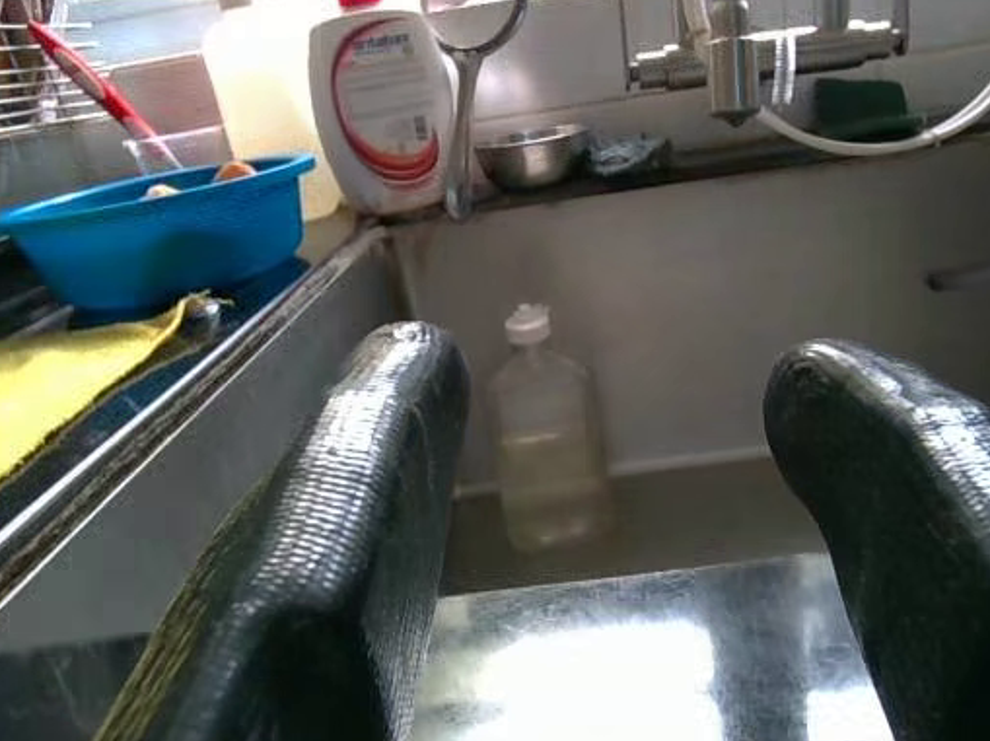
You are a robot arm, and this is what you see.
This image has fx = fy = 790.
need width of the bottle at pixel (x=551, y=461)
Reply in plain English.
For the bottle at pixel (x=551, y=461), the width is 70 mm.

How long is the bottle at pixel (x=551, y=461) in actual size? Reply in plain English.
The longest measurement of the bottle at pixel (x=551, y=461) is around 171 mm.

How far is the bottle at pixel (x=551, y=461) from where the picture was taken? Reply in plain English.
Relative to the camera, the bottle at pixel (x=551, y=461) sits at a depth of 525 mm.

